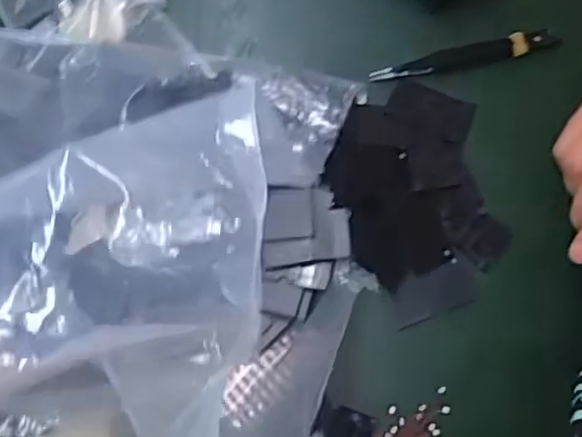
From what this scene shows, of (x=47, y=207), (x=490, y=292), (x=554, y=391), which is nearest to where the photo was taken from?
(x=47, y=207)

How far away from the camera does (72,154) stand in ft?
0.60

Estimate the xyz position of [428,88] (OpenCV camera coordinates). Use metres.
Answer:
(0.084, -0.079, 0.381)

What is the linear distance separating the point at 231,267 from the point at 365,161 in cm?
19.1

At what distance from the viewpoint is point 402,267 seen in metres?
0.36

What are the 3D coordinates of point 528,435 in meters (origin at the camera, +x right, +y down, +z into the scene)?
(0.122, 0.112, 0.323)

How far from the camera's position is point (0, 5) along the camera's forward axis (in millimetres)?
392

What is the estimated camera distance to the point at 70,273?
186 mm

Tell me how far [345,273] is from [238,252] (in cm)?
15.8

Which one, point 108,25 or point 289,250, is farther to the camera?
point 108,25

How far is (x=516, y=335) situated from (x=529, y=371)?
21 mm

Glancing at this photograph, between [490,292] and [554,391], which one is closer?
[554,391]

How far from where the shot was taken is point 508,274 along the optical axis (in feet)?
1.19

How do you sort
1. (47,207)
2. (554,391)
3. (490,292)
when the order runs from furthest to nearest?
(490,292), (554,391), (47,207)

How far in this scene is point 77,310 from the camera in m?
0.19

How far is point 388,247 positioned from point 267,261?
0.07 metres

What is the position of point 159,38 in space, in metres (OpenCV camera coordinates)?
(-0.082, -0.112, 0.385)

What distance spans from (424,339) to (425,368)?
0.02 meters

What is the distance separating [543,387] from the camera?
33.2cm

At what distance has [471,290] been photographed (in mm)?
366

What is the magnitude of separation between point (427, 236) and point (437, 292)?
0.04 m

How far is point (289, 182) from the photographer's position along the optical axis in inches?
13.71

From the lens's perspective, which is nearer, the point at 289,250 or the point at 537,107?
the point at 289,250
